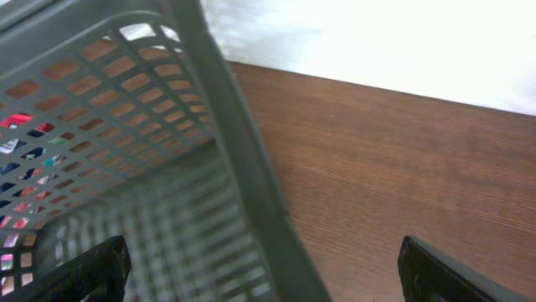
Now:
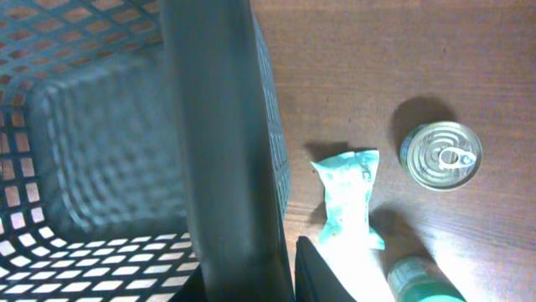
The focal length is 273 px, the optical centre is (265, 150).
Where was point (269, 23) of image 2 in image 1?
[314, 183]
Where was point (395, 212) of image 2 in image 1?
out of view
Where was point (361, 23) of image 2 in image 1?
[399, 209]
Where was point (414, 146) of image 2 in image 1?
out of view
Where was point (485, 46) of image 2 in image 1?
[524, 268]
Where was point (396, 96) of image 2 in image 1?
hidden
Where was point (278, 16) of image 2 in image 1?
[323, 179]
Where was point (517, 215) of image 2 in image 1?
out of view
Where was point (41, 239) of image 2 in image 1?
out of view
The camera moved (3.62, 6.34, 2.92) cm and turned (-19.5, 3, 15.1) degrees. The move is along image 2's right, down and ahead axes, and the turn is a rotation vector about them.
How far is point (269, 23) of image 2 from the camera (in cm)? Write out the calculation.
In image 1: (314, 183)
Lens distortion: small
Corrected for the turn = (314, 183) rotated by (19.5, -3, -15.1) degrees = (295, 78)
Disparity in y = 78 - 23 = 55 px
Pixels from centre = 78 - 150 = -72 px
Depth = (focal length * move down - pixels from centre * move ahead) / disparity = (273 * 6.34 - (-72) * 2.92) / 55 = (1730.82 - (-210.24)) / 55 = 1941.06 / 55 = 35.3 cm
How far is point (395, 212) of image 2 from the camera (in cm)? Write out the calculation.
In image 1: out of view, so can't triangulate
Estimated depth ≈ 34.3 cm
